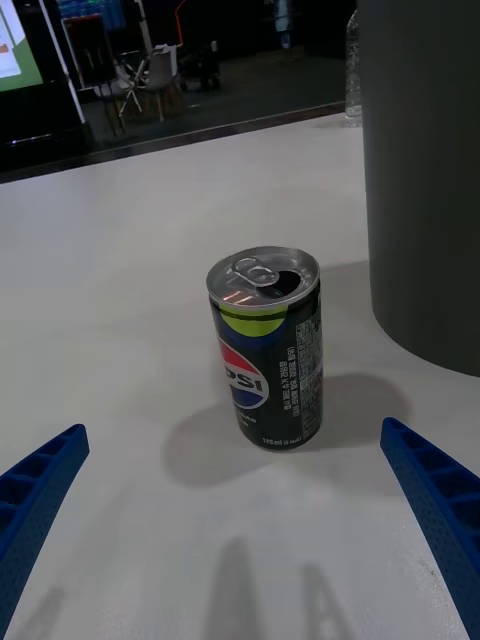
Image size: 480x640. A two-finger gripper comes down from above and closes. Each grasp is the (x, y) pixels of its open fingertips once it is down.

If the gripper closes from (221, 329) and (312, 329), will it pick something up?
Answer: No

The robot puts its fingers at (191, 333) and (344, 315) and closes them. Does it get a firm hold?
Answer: Yes

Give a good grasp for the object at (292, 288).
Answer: [[195, 331], [340, 314]]

